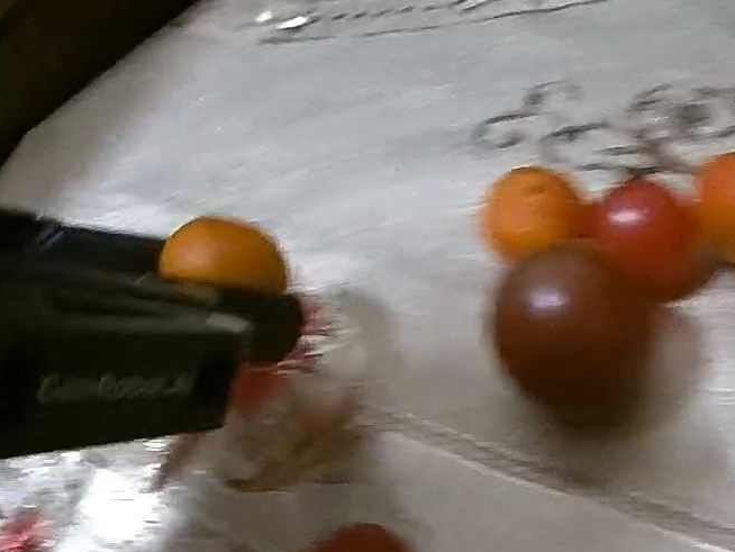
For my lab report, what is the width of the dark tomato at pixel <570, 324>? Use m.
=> 0.040 metres.
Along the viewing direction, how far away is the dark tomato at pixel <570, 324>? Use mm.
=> 173 millimetres.
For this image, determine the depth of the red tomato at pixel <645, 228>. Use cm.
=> 19.5 centimetres.
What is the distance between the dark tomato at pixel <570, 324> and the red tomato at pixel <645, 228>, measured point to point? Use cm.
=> 4.2 centimetres.
